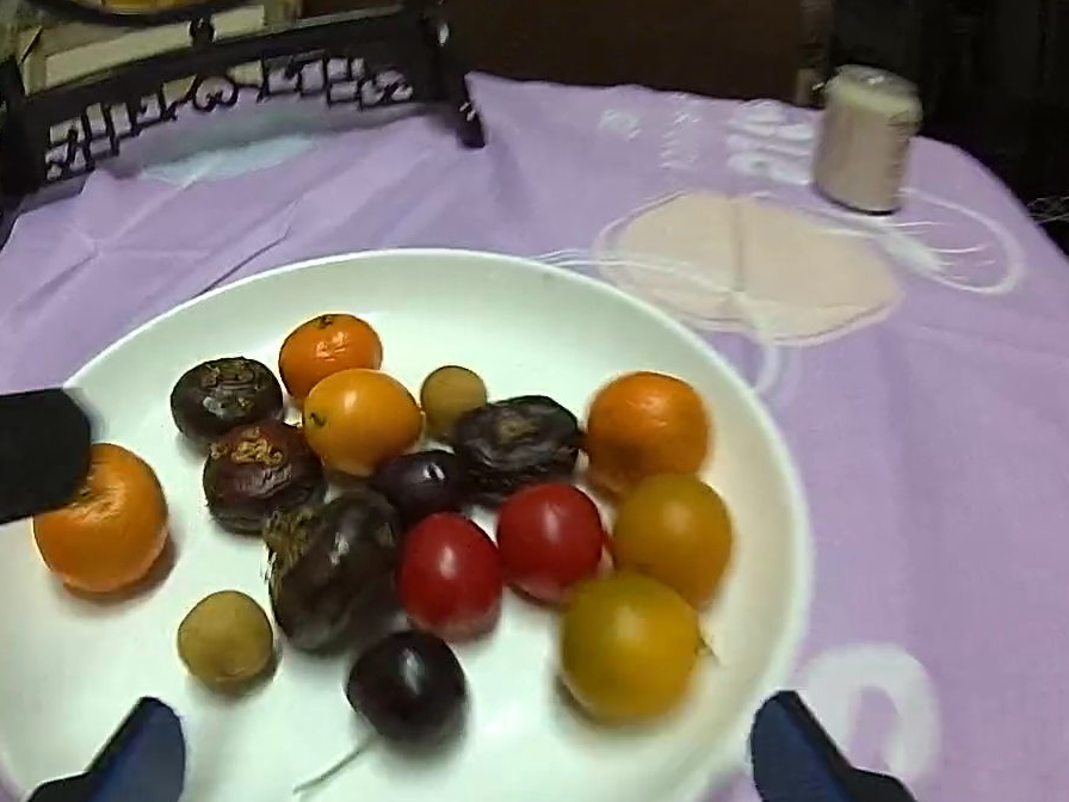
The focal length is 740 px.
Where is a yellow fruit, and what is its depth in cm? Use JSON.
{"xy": [632, 634], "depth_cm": 16.4}
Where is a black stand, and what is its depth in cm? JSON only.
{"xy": [379, 57], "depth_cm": 48.9}
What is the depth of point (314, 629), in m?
0.182
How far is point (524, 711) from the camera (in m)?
0.185
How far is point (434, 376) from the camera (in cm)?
24.8
